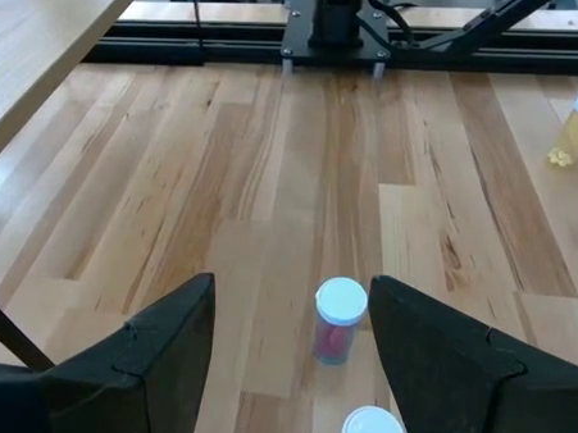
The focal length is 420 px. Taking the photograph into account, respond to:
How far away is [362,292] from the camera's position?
22.3cm

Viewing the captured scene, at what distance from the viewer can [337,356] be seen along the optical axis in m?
0.25

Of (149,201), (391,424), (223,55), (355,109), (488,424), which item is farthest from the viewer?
(223,55)

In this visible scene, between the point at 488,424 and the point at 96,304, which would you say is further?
the point at 96,304

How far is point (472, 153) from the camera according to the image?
398mm

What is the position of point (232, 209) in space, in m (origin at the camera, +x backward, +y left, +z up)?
(-0.346, 0.048, 0.006)

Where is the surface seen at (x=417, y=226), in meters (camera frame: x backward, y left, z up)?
(-0.335, -0.101, -0.008)

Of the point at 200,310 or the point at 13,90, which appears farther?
the point at 13,90

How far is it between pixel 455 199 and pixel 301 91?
0.21m

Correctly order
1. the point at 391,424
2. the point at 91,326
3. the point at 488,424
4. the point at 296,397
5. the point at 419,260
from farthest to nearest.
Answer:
1. the point at 419,260
2. the point at 91,326
3. the point at 296,397
4. the point at 391,424
5. the point at 488,424

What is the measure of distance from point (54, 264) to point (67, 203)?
67mm

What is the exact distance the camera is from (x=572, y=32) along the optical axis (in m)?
0.52

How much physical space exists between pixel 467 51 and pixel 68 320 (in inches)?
19.04

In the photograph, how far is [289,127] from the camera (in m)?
0.42

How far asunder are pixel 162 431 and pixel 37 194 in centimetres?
36.4

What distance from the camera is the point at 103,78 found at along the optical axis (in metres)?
0.49

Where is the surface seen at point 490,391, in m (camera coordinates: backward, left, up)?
(-0.063, -0.030, -0.026)

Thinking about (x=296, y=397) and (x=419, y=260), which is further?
(x=419, y=260)

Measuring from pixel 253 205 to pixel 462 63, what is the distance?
319 millimetres

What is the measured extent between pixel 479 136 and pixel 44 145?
1.420 feet

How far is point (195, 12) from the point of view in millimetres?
542

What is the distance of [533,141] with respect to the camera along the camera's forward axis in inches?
16.14

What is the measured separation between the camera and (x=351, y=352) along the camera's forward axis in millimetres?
264
